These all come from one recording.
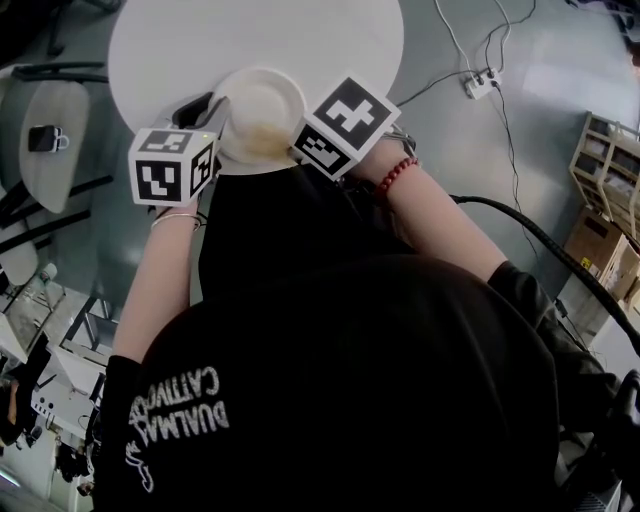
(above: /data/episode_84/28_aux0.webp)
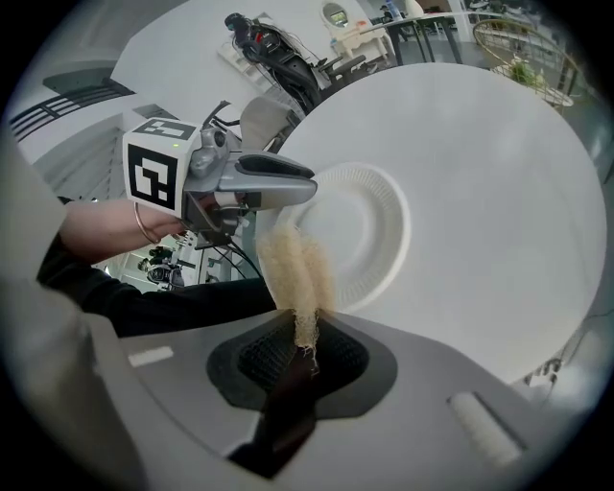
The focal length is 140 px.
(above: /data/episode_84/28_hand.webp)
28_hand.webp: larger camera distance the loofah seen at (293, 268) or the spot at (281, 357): loofah seen at (293, 268)
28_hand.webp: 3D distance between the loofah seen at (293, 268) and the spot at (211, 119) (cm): 192.9
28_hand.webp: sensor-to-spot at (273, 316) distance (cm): 9.1
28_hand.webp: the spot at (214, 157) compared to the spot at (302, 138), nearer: spot at (214, 157)
